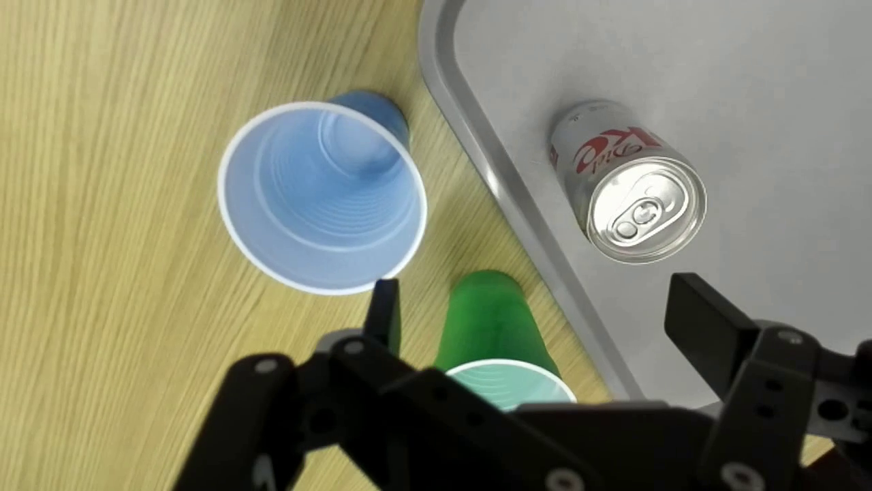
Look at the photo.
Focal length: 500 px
Q1. is the can at pixel (631, 181) thinner than 9 cm across
A1. yes

Q2. From the camera's point of view, which is nearer: the blue tapered plastic cup at pixel (322, 202) or the can at pixel (631, 181)?
A2. the can

